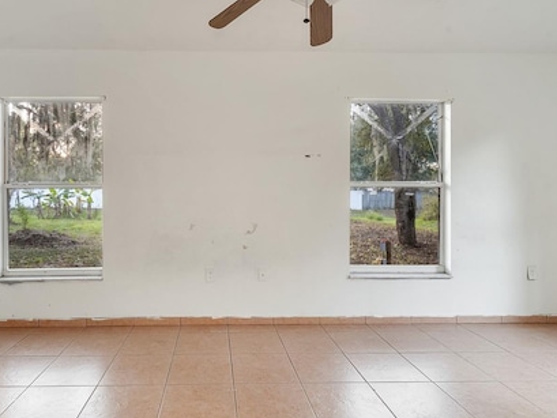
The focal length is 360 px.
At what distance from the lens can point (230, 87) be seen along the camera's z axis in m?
3.17

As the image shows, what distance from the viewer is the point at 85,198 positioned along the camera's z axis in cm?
306

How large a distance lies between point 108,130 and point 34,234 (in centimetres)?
119

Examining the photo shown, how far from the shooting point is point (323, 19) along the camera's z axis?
1895mm

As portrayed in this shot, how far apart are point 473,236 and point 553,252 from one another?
74cm

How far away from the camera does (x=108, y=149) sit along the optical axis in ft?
9.78

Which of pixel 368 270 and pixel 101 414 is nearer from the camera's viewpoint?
pixel 101 414

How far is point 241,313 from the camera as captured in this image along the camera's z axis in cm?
323

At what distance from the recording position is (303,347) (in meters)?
2.81

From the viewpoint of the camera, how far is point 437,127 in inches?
143

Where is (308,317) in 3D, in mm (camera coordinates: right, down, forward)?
(238, 971, 3330)

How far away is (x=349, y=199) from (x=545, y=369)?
5.72 feet

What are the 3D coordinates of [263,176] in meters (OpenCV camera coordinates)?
(-0.16, -0.30, 3.24)

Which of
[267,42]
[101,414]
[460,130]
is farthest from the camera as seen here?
[460,130]

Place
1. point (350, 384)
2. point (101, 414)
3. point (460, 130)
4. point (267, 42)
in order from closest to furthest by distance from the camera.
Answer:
point (101, 414) → point (350, 384) → point (267, 42) → point (460, 130)

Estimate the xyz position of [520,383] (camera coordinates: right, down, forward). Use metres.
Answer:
(1.45, 1.06, 2.49)

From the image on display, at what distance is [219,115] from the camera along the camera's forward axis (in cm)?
316

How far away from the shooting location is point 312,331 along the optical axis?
317 cm

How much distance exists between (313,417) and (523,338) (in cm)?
223

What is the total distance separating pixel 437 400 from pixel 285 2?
8.45 ft

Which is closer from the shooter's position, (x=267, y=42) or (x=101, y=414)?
(x=101, y=414)

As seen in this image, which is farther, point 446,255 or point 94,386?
point 446,255

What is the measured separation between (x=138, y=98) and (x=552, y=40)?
3.49 meters
